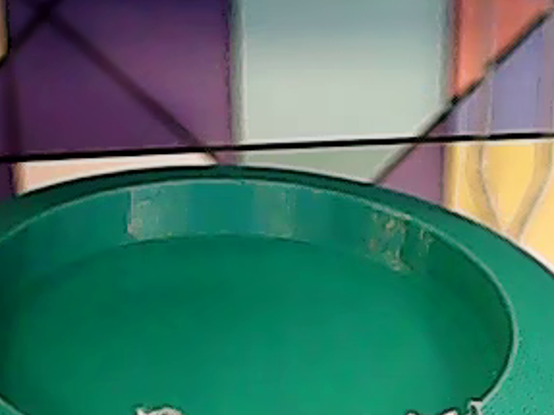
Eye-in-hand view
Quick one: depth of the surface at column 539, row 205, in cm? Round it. 36 centimetres
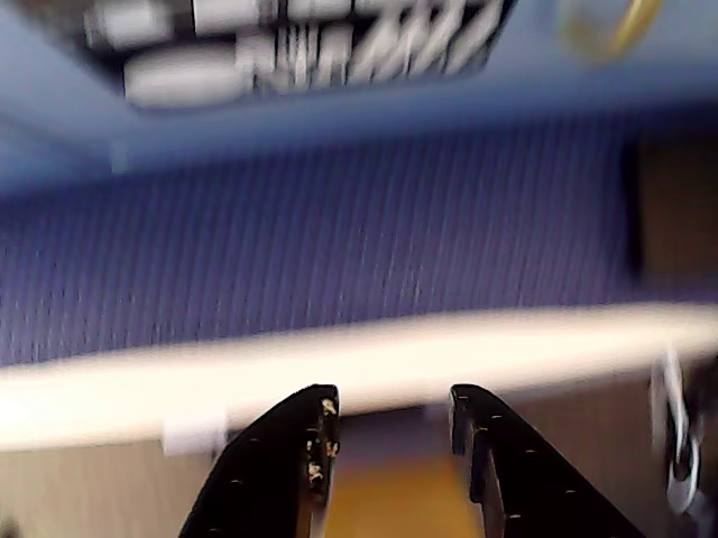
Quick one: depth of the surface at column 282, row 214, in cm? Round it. 38 centimetres
